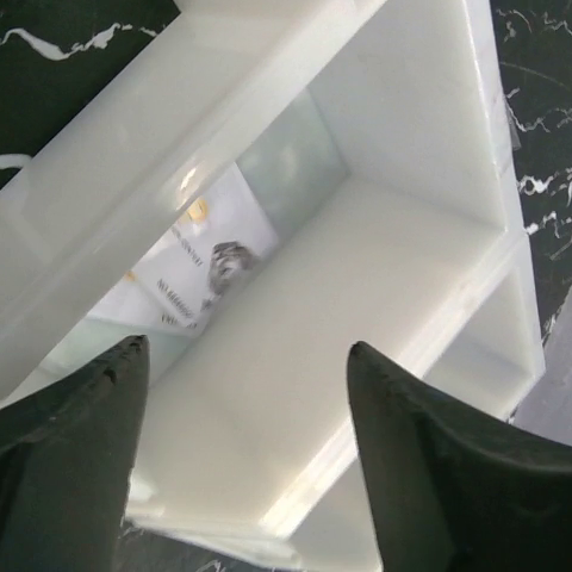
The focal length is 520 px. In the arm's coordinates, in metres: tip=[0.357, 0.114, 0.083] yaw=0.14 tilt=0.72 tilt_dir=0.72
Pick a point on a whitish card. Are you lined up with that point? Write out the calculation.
Whitish card: at (204, 268)
Going straight down, the gripper lands at: (150, 275)
Offset right in the image ≈ 0.023 m
Offset up in the image ≈ -0.004 m
Image right, in the arm's axes = (cos(yaw), sin(yaw)) = (cos(0.14), sin(0.14)) = (0.990, 0.140)
Image up, in the arm's axes = (-sin(yaw), cos(yaw)) = (-0.140, 0.990)
Move = offset right · image right + offset up · image up = 0.023 · (0.990, 0.140) + (-0.004) · (-0.140, 0.990) = (0.023, -0.001) m
New position = tip + move = (0.357, 0.114) + (0.023, -0.001) = (0.380, 0.113) m
Distance to move = √(0.023² + (-0.001)²) = 0.023 m
Lined up (within 0.02 m)? 0.023 ≥ 0.02, so no
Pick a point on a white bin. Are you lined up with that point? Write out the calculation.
White bin: at (424, 179)
Going straight down, the gripper lands at: (150, 275)
Offset right in the image ≈ 0.087 m
Offset up in the image ≈ 0.034 m
Image right, in the arm's axes = (cos(yaw), sin(yaw)) = (cos(0.14), sin(0.14)) = (0.990, 0.140)
Image up, in the arm's axes = (-sin(yaw), cos(yaw)) = (-0.140, 0.990)
Move = offset right · image right + offset up · image up = 0.087 · (0.990, 0.140) + 0.034 · (-0.140, 0.990) = (0.081, 0.046) m
New position = tip + move = (0.357, 0.114) + (0.081, 0.046) = (0.438, 0.160) m
Distance to move = √(0.081² + 0.046²) = 0.093 m
Lined up (within 0.02 m)? 0.093 ≥ 0.02, so no
